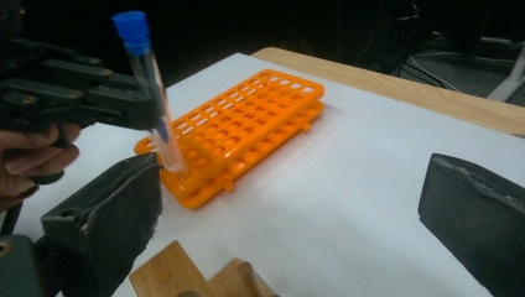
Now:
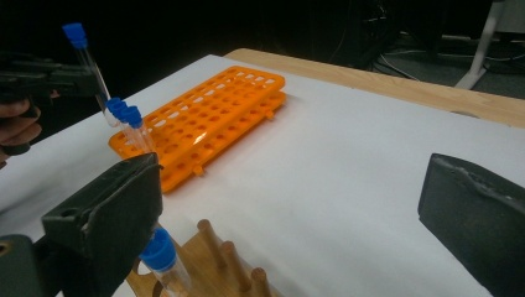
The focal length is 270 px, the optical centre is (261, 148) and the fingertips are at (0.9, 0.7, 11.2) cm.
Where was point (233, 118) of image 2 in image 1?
[268, 129]
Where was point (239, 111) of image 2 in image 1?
[275, 123]
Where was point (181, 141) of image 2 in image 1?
[212, 153]
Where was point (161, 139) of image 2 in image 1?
[190, 149]
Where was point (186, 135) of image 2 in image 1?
[217, 146]
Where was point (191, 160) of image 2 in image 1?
[221, 174]
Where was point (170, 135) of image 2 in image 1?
[199, 145]
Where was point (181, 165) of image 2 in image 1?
[211, 180]
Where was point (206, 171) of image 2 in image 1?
[236, 187]
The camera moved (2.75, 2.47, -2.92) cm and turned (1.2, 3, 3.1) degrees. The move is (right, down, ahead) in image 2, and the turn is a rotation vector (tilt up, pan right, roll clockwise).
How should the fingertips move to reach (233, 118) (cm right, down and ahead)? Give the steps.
Match in image 1: (268, 129)
Lens distortion: small
Corrected for the turn = (268, 129) rotated by (-1.2, -3, -3.1) degrees = (253, 135)
Disparity in x = 253 − 233 = 20 px
Pixels from centre = 253 − 261 = -8 px
Depth = (focal length × move right − pixels from centre × move ahead) / disparity = (270 × 2.75 − (-8) × (-2.92)) / 20 = (742.5 − 23.36) / 20 = 719.14 / 20 = 36.0 cm
Right of the camera = (x − centre x) × depth / focal length = (233 − 261) × 36.0 / 270 = -3.7 cm
Down from the camera = (y − centre y) × depth / focal length = (118 − 148) × 36.0 / 270 = -4.0 cm
Offset = (right, down, depth) − fingertips = (-3.7, -4.0, 36.0) − (0.9, 0.7, 11.2) = (-4.6, -4.7, 24.8) cm
Would the fingertips close on that exact spot? no
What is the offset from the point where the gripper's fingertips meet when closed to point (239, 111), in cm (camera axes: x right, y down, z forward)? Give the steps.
Match in image 1: (275, 123)
Lens distortion: small
Corrected for the turn = (275, 123) rotated by (-1.2, -3, -3.1) degrees = (260, 128)
Disparity in x = 260 − 239 = 21 px
Pixels from centre = 260 − 261 = -1 px
Depth = (focal length × move right − pixels from centre × move ahead) / disparity = (270 × 2.75 − (-1) × (-2.92)) / 21 = (742.5 − 2.92) / 21 = 739.58 / 21 = 35.2 cm
Right of the camera = (x − centre x) × depth / focal length = (239 − 261) × 35.2 / 270 = -2.9 cm
Down from the camera = (y − centre y) × depth / focal length = (111 − 148) × 35.2 / 270 = -4.8 cm
Offset = (right, down, depth) − fingertips = (-2.9, -4.8, 35.2) − (0.9, 0.7, 11.2) = (-3.8, -5.5, 24.0) cm
Would the fingertips close on that exact spot? no
